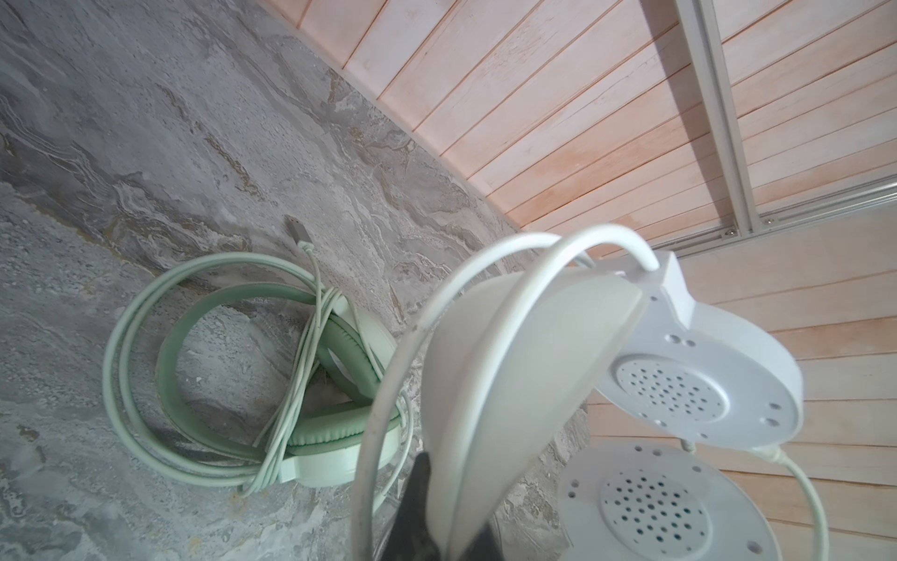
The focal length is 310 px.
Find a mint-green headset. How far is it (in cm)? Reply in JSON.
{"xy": [303, 449], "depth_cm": 24.7}
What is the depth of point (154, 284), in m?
0.230
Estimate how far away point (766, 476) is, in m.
0.568
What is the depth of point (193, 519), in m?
0.244
